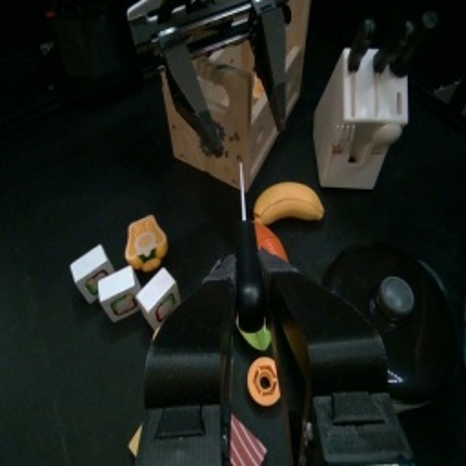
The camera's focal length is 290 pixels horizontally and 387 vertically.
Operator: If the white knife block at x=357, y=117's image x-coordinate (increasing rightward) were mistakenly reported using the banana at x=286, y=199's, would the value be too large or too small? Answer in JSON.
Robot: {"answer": "too small"}
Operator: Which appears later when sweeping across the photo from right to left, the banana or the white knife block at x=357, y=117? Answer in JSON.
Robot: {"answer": "the banana"}
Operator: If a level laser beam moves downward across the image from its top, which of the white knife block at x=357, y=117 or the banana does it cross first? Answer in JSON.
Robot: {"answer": "the white knife block"}
